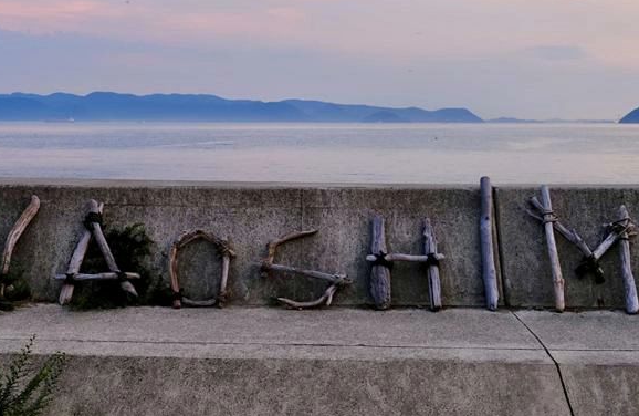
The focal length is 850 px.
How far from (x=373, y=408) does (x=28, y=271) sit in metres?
3.98

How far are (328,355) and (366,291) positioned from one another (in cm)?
177

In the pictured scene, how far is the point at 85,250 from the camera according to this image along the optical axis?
8291 millimetres

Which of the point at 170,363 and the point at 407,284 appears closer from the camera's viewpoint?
the point at 170,363

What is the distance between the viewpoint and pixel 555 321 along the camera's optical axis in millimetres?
7883

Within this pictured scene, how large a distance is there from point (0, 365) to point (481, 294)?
4.44m

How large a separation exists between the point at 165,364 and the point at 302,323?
4.98 ft

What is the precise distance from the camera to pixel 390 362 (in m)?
6.55

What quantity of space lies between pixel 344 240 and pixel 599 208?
2.66 m

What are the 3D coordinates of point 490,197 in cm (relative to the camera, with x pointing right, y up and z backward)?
(174, 11, -871)

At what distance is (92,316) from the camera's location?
7775mm

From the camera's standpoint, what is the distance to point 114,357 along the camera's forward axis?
660 centimetres

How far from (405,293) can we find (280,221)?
56.5 inches

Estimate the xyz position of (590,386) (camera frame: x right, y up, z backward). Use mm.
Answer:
(2021, -1327, -6482)

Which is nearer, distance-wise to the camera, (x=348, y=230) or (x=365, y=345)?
(x=365, y=345)

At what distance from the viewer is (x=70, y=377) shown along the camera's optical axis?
6506 mm

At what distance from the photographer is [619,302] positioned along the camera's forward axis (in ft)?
27.5

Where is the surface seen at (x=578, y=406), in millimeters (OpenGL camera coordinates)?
(1895, -1448, -6367)

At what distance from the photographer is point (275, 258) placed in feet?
27.7

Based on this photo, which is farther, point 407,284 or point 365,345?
point 407,284

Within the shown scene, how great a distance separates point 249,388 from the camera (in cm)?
642
